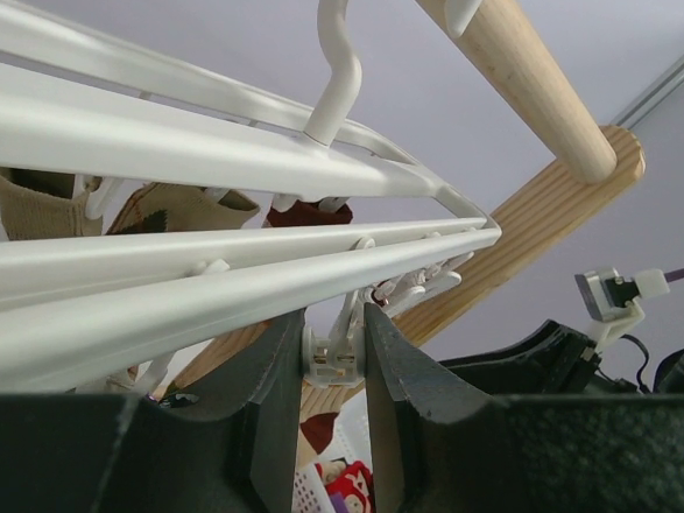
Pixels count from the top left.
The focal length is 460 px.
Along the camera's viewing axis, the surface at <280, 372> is 0.091 m out.
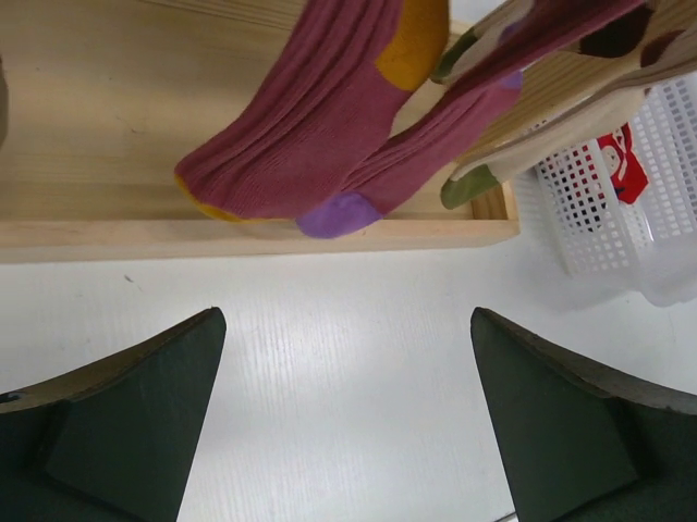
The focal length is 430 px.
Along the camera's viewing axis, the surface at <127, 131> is 0.332 m out.
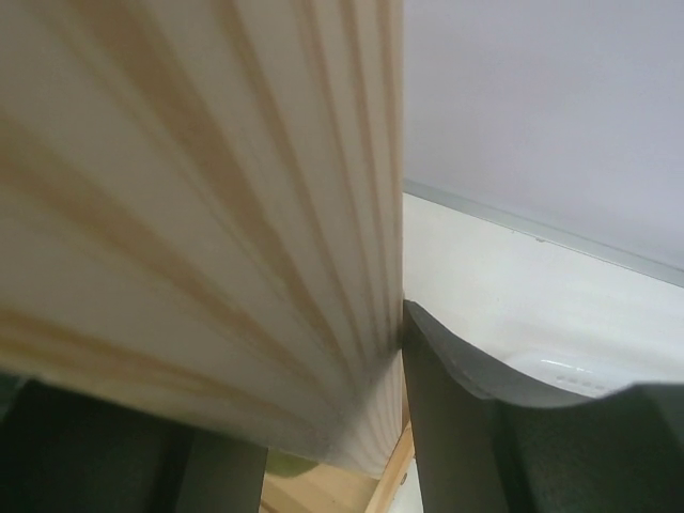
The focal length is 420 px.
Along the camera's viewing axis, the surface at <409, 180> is 0.576 m out.
